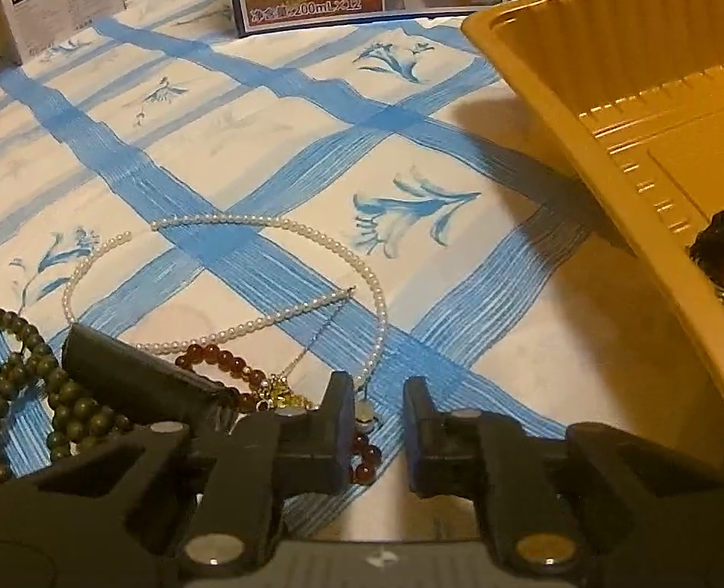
[INFO] spatial distance point (659, 357) to point (168, 469) (mm): 160
[INFO] depth excess of point (644, 154) over point (140, 458) (mm): 162
[INFO] est. distance point (378, 422) to point (644, 154) (mm): 184
[INFO] camera depth of point (44, 316) (mm): 219
[INFO] more distant: point (168, 469) or point (370, 294): point (370, 294)
[INFO] point (659, 357) range from camera (mm): 173
[INFO] distance from camera to point (378, 422) (mm): 173
